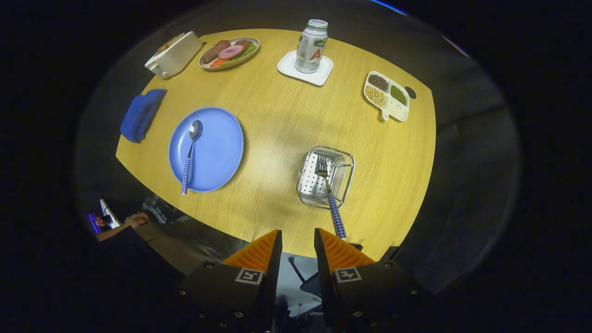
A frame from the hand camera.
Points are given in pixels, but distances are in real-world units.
est. distance point (223, 87) to point (377, 213): 21.9 inches
more remote of point (214, 181) and point (377, 213): point (377, 213)
3D distance between point (364, 107) and point (318, 193): 10.8 inches
depth of point (332, 165): 12.7 inches
point (223, 87) z distance from camera: 12.1 inches
depth reading for point (395, 211): 13.7 inches
point (318, 193) depth estimate: 12.7 inches
point (364, 107) distance from lens: 13.1 inches
